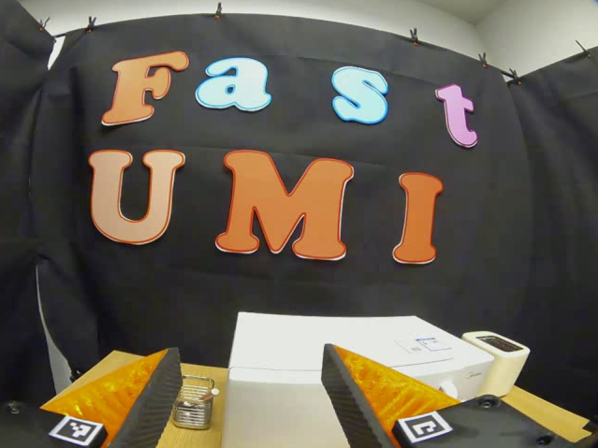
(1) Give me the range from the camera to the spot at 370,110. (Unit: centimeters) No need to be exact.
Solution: The camera is 85 cm from the spot at 370,110.
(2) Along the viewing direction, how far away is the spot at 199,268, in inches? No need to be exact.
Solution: Maybe 31 in.
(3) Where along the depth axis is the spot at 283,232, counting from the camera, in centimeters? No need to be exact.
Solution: It's about 81 cm away.
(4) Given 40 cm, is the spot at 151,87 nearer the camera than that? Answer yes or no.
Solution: no
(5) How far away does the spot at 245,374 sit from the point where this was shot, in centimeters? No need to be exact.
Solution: The depth is 30 cm.
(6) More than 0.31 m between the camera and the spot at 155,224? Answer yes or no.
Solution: yes
